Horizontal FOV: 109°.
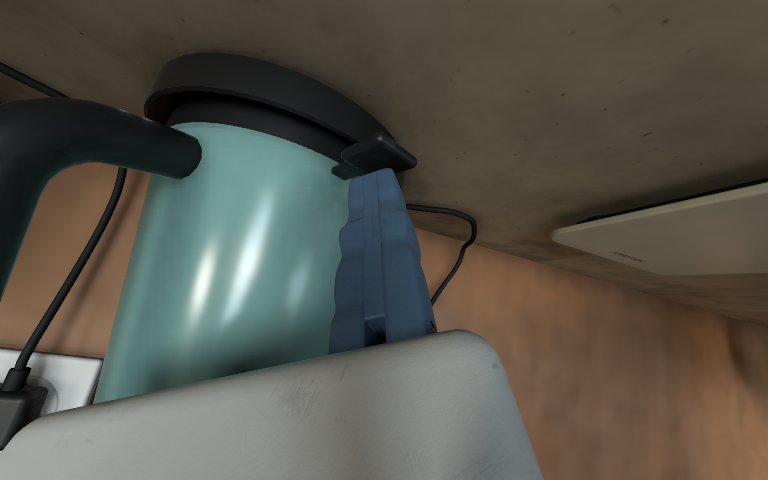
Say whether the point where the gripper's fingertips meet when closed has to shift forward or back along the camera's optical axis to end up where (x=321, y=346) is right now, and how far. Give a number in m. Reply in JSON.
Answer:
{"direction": "forward", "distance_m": 0.025}

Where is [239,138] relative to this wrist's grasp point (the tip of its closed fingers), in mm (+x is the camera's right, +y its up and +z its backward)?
(-68, 27, -3)

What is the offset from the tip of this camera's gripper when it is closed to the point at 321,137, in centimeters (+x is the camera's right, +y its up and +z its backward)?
(-3.0, 3.2, -1.5)

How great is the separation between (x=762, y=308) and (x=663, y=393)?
19.5cm

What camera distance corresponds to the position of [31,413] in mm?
211

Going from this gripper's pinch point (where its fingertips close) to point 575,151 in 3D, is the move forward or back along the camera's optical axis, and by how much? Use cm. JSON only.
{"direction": "forward", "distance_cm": 2.3}

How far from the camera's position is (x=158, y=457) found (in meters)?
0.055

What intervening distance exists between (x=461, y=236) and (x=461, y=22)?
0.920ft

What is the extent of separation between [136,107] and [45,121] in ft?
0.487

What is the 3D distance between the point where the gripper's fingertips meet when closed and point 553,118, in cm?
9.6

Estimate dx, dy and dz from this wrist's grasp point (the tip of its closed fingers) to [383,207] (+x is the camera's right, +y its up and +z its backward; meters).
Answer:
(0.004, -0.011, 0.029)

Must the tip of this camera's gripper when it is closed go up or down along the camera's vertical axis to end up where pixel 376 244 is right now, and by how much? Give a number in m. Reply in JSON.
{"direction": "down", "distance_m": 0.025}

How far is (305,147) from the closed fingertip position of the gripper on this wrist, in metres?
0.047

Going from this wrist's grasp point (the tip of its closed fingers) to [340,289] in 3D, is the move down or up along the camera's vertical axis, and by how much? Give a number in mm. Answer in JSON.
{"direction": "down", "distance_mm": 39}

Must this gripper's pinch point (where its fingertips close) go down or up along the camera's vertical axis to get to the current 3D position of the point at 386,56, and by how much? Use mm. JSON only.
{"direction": "up", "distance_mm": 57}

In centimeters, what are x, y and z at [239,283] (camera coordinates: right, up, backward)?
(-6.9, -2.1, -13.1)

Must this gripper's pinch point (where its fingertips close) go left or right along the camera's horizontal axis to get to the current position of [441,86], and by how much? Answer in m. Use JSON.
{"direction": "right", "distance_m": 0.032}

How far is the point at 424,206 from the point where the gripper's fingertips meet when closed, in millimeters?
150

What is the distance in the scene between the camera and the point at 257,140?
0.454 feet

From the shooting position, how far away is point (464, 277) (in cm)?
37.6
